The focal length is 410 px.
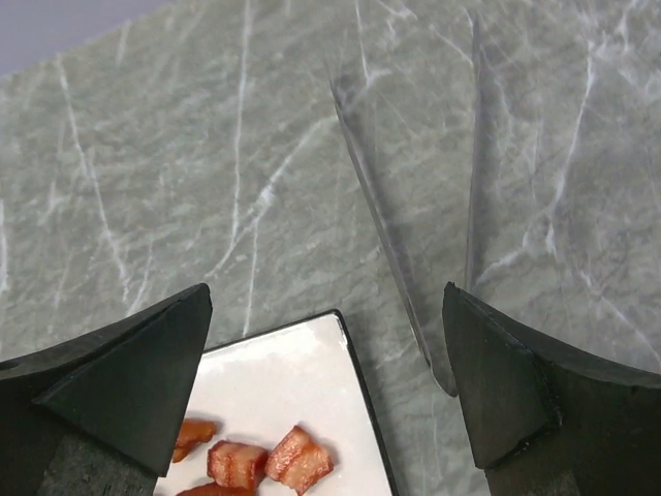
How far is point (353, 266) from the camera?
0.987ft

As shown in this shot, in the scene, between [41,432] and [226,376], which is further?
[226,376]

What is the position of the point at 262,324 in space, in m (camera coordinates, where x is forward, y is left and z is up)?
(0.303, 0.056, -0.059)

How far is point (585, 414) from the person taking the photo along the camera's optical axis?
0.06 metres

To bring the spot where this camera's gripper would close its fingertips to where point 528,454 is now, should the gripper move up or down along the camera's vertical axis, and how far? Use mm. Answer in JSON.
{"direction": "down", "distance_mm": 24}

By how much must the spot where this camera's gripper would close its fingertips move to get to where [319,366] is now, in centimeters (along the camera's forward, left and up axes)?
(11.9, 0.7, -6.1)

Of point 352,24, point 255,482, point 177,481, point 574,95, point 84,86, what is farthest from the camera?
point 84,86

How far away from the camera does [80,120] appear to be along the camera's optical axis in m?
0.41

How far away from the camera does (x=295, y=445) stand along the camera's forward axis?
252mm

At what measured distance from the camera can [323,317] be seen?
26.7 cm

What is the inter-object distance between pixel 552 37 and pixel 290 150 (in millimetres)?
229

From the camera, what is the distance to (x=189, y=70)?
39.8 cm

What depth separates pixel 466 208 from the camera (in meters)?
0.29

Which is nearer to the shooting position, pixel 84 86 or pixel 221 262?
pixel 221 262

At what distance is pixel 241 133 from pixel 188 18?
0.17 metres

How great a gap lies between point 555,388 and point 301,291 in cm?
24.2

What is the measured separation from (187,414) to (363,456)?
12.6 cm

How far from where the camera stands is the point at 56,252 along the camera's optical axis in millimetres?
368

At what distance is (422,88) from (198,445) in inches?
12.53

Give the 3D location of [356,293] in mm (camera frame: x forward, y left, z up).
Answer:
(294, -13, -35)

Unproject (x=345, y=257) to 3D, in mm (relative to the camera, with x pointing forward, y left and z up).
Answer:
(304, -5, -9)

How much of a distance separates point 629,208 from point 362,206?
0.600 feet

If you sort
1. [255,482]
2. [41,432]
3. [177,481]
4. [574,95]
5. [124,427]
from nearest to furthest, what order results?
[41,432], [124,427], [255,482], [177,481], [574,95]

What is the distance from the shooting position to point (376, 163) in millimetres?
322

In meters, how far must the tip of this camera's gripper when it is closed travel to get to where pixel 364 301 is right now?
0.14

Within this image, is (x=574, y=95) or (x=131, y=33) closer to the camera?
(x=574, y=95)

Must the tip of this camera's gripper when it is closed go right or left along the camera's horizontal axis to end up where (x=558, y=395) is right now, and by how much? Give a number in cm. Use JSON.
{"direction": "right", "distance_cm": 4.3}
